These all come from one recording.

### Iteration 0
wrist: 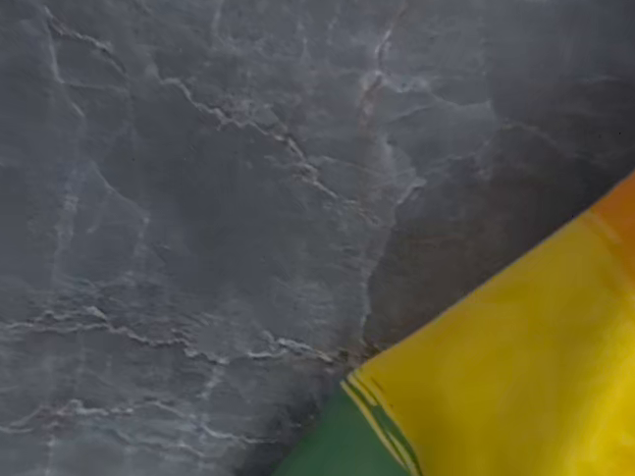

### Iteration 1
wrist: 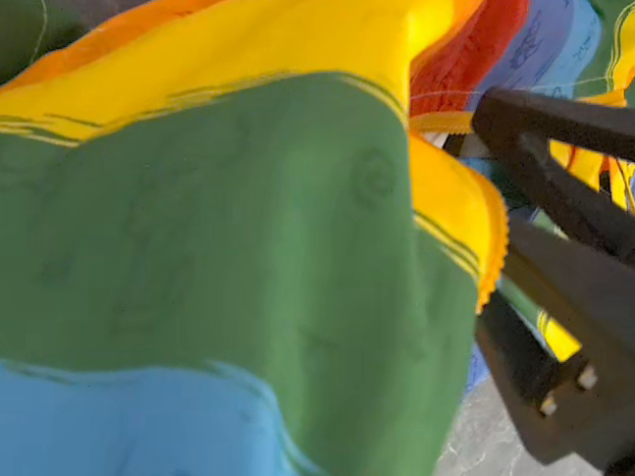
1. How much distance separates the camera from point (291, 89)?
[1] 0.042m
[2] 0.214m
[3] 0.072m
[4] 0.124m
[4] 0.124m
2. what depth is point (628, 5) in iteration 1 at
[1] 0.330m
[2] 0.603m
[1] 0.330m
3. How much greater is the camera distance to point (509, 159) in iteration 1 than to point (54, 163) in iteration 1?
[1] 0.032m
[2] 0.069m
[2] 0.069m
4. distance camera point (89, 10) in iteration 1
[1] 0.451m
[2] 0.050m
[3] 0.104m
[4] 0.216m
[4] 0.216m
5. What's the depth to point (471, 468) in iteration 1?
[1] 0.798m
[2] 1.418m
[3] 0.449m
[3] 0.449m
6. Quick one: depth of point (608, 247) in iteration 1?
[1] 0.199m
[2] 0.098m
[1] 0.199m
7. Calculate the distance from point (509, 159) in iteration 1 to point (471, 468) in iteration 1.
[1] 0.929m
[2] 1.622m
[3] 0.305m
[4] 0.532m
[3] 0.305m
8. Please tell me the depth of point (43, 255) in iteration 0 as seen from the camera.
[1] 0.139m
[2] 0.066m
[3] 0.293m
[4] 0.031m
[1] 0.139m
